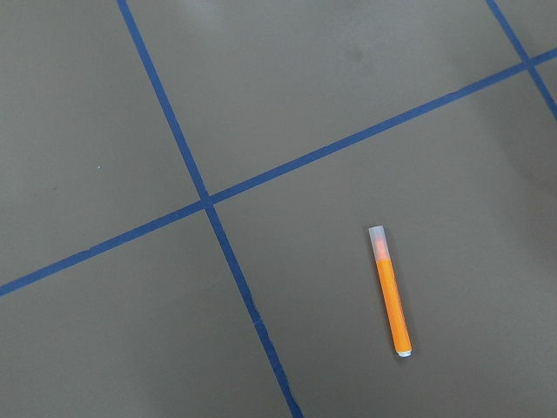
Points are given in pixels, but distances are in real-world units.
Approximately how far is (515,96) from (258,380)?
423mm

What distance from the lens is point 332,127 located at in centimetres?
45.0

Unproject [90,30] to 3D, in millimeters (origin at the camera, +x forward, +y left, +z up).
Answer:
(462, 216, 207)

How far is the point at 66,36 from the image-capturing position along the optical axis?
18.12 inches

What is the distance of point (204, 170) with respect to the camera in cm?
44.1

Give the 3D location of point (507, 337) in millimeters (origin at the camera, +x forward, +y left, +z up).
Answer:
(420, -239, -132)

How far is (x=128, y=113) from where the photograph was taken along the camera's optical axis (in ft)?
1.47

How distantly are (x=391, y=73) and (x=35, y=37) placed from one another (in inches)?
16.09

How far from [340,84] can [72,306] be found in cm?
37.5

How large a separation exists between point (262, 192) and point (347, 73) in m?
0.17

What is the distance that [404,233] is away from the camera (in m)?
0.43

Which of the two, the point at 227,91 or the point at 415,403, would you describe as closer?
the point at 415,403

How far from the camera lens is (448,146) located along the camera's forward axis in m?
0.45

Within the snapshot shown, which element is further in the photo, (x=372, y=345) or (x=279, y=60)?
(x=279, y=60)

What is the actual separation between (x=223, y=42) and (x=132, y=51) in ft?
0.34

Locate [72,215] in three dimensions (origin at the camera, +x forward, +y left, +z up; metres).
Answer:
(0.431, 0.220, -0.005)

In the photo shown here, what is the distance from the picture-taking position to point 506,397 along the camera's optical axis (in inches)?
16.20

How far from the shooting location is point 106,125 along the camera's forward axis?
1.463 feet

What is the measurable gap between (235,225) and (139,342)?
15.5 cm

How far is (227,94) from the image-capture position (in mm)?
454

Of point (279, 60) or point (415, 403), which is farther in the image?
point (279, 60)
